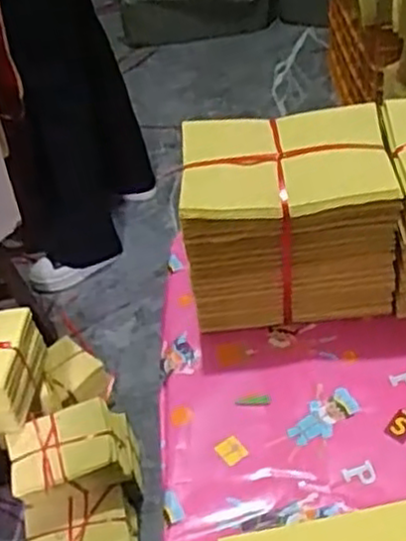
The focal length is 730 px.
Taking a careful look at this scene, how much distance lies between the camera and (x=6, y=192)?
4.507ft

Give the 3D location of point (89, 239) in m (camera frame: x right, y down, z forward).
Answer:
(-0.289, -0.079, 1.957)

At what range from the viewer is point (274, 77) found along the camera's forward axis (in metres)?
2.29

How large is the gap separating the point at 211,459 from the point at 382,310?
0.610 feet

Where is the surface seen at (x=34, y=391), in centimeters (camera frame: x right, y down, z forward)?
(-27.2, 20.1, 122.8)

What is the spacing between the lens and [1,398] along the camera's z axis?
113.4 cm

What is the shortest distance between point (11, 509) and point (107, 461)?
1.162ft

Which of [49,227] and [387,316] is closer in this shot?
[387,316]

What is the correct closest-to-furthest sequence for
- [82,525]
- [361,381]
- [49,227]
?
1. [361,381]
2. [82,525]
3. [49,227]

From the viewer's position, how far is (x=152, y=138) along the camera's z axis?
202.6 cm

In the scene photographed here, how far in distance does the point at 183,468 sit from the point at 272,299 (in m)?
0.15

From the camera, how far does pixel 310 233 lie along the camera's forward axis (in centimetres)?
53.1

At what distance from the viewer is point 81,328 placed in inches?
65.83

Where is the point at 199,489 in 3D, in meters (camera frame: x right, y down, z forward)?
(-0.002, 0.154, 0.506)

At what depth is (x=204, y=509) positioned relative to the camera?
0.49m

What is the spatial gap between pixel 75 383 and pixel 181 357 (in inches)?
33.57

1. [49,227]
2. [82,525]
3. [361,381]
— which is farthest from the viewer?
[49,227]

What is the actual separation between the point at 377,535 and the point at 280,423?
16.1cm

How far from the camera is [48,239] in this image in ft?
6.41

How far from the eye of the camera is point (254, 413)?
1.772 ft

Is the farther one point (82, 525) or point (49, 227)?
point (49, 227)

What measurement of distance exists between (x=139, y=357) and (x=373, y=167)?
113.4 cm
